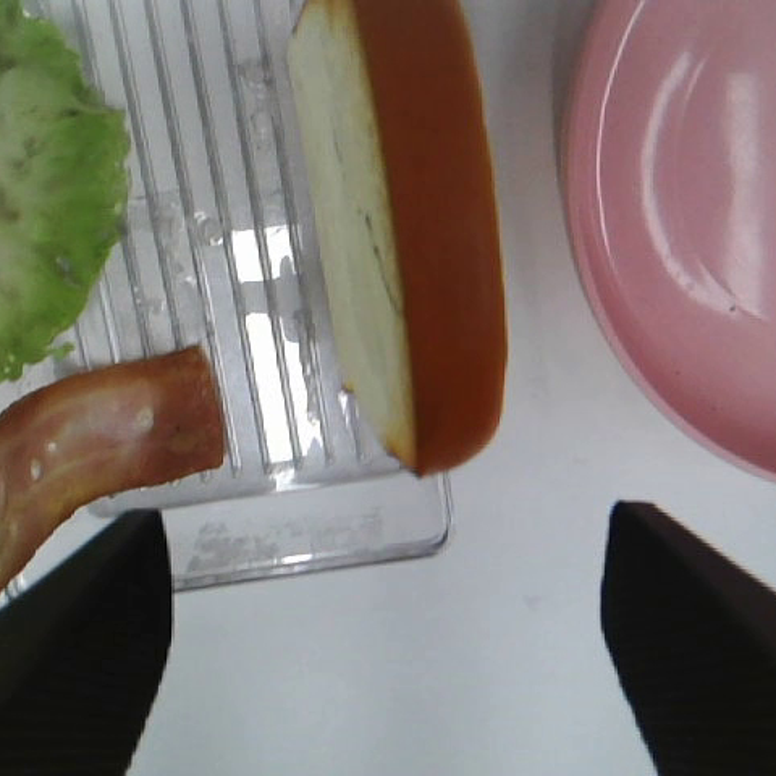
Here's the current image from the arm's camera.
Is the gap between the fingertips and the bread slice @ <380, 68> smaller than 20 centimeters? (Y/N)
Y.
